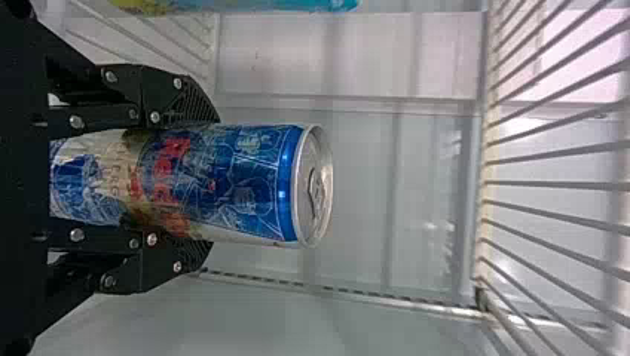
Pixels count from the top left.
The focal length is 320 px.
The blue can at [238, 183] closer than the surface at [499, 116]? Yes.
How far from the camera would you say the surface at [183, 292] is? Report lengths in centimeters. Roughly 27.4 centimeters.
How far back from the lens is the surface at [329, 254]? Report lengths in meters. Roughly 0.337 meters.
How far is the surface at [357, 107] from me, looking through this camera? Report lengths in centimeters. Roughly 33.1 centimeters.
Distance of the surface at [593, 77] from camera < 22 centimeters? Yes.
